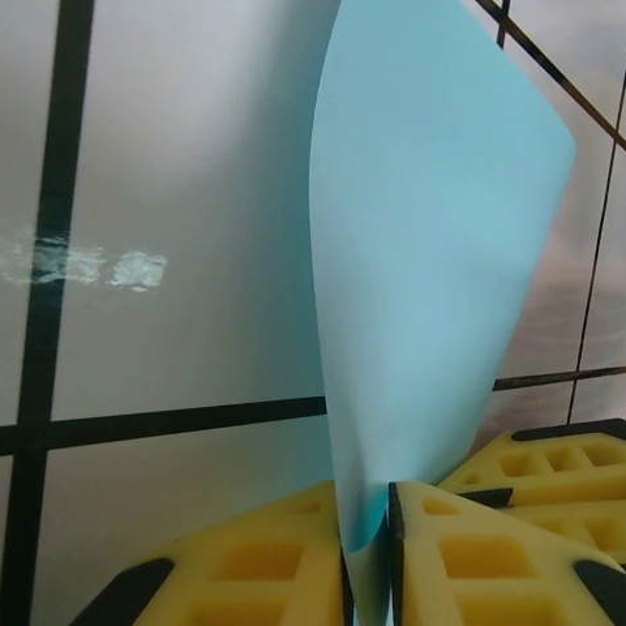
Gripper needs to face the paper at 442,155. What's the shift across and up/down? Answer in a sentence.
=> The horizontal and vertical correction to target the paper is 0.6 inches right and 2.1 inches up.
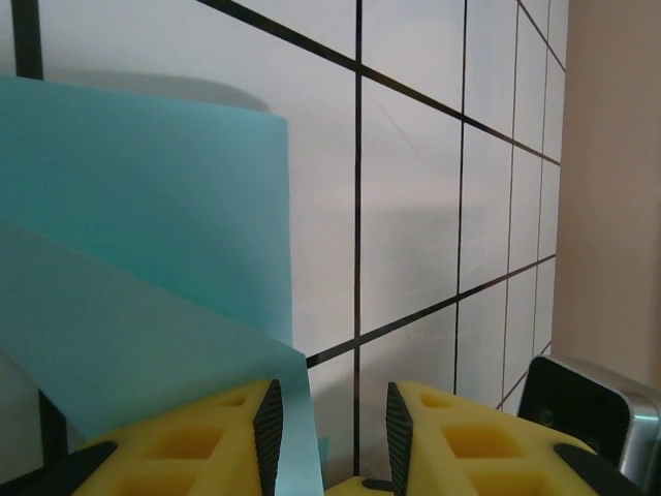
Gripper needs to face the blue paper at 166,188. What's the shift across and up/down? Answer in a sentence.
=> The horizontal and vertical correction to target the blue paper at 166,188 is 1.5 inches left and 1.8 inches up.
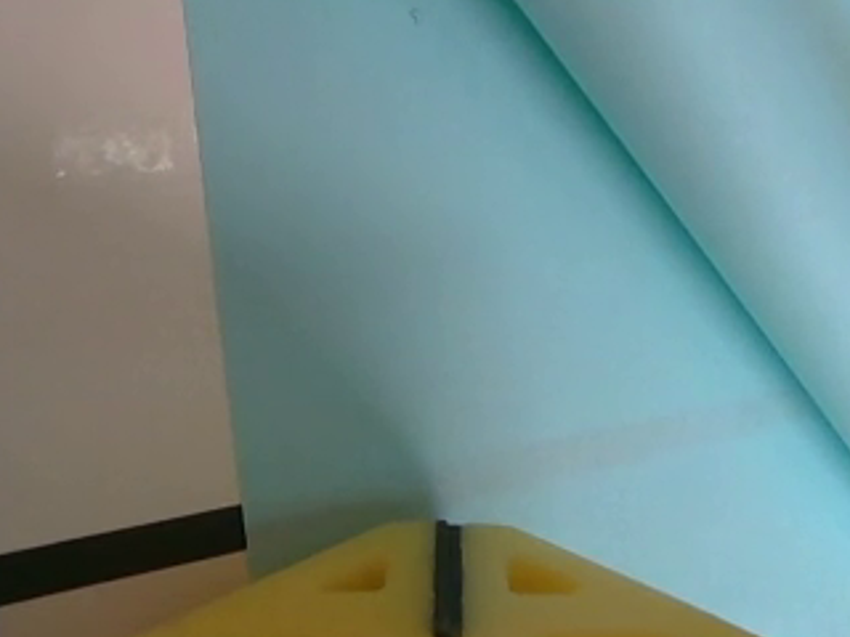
Gripper needs to face the pale blue sheet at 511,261. What's the shift across and up/down? Answer in a sentence.
=> The horizontal and vertical correction to target the pale blue sheet is 0.2 inches right and 0.9 inches up.
